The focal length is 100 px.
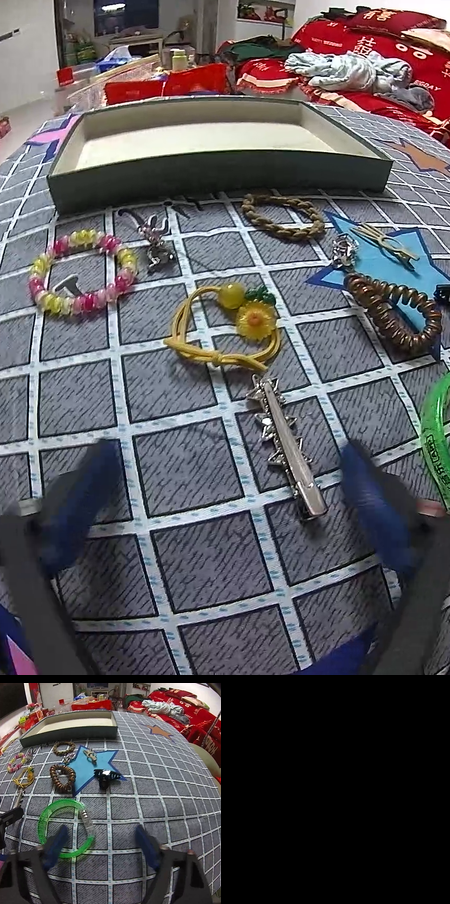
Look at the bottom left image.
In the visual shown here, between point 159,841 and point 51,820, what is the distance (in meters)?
0.150

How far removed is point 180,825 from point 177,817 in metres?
0.013

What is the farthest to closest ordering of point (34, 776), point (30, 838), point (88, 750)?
point (88, 750), point (34, 776), point (30, 838)

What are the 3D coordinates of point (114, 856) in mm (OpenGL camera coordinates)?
(6, -73, -107)

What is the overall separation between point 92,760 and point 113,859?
6.43 inches

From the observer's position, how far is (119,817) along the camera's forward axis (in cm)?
13.4

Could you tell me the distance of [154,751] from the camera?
0.758 ft

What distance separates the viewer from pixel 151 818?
136 mm

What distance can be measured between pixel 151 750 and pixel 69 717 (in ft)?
1.159

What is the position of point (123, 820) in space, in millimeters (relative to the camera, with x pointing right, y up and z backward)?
(17, -34, -133)

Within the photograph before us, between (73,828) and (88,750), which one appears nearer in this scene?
(73,828)

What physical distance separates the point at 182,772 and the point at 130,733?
0.600ft

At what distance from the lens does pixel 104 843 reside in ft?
0.375

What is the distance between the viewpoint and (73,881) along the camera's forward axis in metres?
0.084

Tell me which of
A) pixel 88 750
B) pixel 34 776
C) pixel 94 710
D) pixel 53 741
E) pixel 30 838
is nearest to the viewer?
pixel 30 838

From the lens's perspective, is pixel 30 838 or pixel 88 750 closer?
pixel 30 838

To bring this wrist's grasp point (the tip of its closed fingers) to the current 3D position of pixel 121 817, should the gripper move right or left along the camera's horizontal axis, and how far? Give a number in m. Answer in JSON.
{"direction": "right", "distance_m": 0.024}

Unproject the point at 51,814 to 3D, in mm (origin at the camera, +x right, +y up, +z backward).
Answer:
(-81, -29, -127)

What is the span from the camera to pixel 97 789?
0.155 m

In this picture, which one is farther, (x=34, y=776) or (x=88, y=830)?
(x=34, y=776)

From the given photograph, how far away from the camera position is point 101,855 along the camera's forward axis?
10.6cm

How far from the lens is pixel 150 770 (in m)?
0.189

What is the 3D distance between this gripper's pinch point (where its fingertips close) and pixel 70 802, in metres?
0.052

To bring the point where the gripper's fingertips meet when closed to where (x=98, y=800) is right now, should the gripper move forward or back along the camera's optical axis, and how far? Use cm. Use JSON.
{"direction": "forward", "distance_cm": 1.9}

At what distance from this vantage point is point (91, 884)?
3.34 inches

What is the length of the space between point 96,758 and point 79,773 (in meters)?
0.047

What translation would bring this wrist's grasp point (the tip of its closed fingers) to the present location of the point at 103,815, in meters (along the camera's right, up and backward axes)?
(0.002, 0.015, -0.007)
